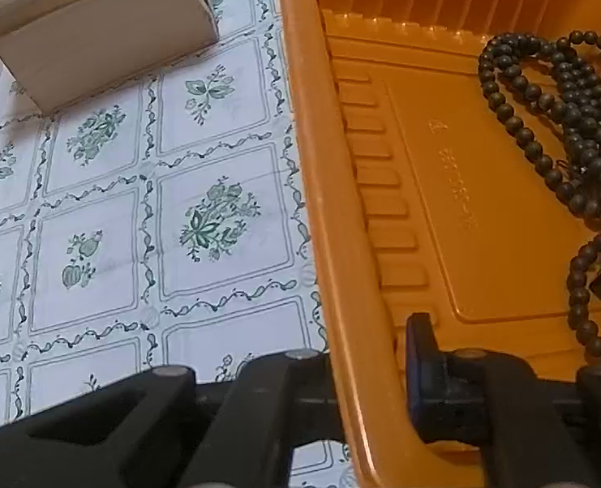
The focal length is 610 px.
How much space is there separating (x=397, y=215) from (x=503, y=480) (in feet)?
0.503

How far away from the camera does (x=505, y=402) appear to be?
8.5 centimetres

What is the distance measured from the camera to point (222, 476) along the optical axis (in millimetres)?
70

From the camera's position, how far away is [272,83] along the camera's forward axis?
36.8 cm

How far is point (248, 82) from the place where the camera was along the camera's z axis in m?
0.375

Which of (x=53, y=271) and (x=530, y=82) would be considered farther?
(x=53, y=271)

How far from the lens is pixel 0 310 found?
343 mm

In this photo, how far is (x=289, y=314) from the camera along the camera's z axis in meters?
0.287

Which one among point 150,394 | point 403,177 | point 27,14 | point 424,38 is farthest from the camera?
point 27,14

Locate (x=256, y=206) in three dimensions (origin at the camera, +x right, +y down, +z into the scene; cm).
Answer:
(-2.4, -2.0, 32.5)

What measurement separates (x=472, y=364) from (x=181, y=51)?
359 millimetres

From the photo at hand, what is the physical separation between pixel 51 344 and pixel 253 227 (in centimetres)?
13.4

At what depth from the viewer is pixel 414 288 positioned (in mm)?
197

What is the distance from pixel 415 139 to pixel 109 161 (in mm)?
219

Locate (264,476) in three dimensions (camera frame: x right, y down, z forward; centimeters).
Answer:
(-0.5, 2.8, 7.0)

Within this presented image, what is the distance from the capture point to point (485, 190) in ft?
0.763

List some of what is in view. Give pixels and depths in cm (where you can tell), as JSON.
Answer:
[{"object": "dark bead strands", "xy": [555, 88]}, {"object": "orange tray", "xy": [568, 6], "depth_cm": 29.0}]
